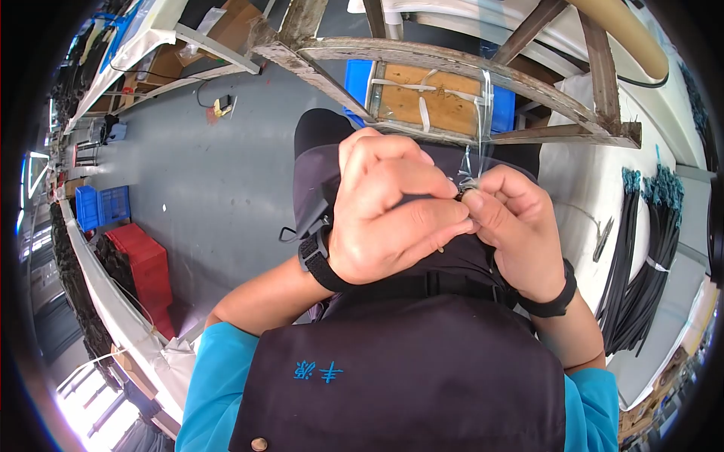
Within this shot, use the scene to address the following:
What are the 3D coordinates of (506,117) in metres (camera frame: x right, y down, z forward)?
(0.398, -0.340, 0.552)

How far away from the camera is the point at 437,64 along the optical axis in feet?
0.430

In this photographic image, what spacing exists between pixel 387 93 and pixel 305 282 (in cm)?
55.5

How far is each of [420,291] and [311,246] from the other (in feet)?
0.425

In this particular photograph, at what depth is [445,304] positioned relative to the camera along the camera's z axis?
17.5 centimetres

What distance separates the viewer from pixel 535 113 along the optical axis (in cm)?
62.8

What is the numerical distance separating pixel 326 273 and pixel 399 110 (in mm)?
527

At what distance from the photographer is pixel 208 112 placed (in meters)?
1.000

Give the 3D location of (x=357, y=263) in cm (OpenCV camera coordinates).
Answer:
(-1.0, 2.1, 14.9)

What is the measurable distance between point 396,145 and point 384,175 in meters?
0.028

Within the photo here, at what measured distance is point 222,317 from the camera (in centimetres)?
23.1

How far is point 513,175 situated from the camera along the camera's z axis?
0.488ft

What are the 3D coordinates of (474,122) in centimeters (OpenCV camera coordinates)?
(27.3, -29.3, 54.1)

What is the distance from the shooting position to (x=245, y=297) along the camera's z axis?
22.4cm

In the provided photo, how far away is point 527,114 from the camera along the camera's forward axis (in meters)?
0.671

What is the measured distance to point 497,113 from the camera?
555 mm
